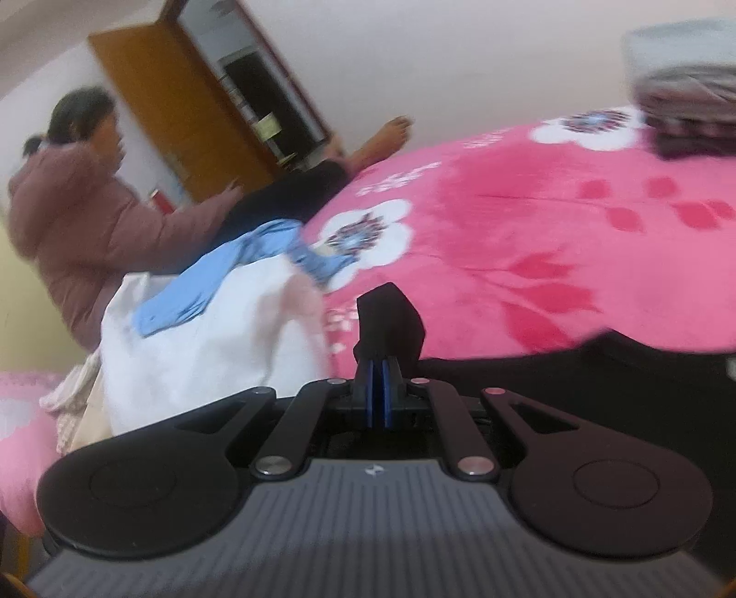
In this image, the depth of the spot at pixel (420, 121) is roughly 1.270 metres.
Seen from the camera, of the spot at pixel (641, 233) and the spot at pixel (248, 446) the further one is the spot at pixel (641, 233).
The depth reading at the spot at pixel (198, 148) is 1.614 metres.
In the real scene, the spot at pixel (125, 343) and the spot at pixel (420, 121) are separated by 1.313 metres, point to point.
